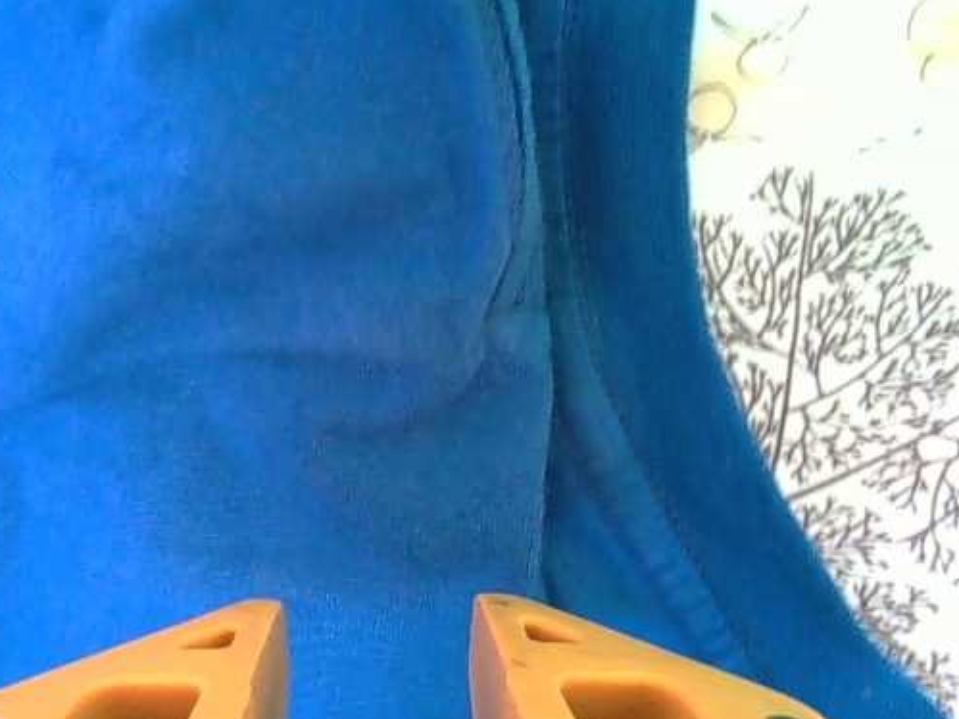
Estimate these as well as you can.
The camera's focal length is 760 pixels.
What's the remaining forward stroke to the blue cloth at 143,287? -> 1.3 inches along the approach axis.
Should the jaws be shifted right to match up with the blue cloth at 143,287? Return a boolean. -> false
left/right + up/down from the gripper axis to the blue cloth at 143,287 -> Move 1.3 inches left and 1.3 inches up.
